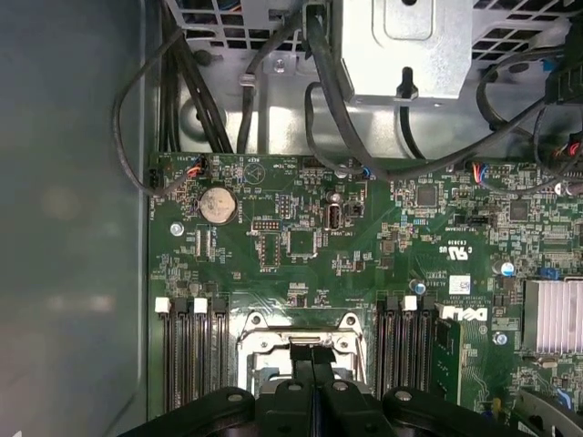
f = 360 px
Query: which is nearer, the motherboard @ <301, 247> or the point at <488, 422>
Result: Closer: the point at <488, 422>
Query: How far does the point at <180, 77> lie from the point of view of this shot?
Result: Approximately 224 millimetres.
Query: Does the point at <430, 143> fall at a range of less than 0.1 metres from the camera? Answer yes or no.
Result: No.
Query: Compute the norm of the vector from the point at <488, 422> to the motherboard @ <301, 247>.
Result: Just about 136 millimetres.
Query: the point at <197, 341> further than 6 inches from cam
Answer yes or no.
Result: Yes.
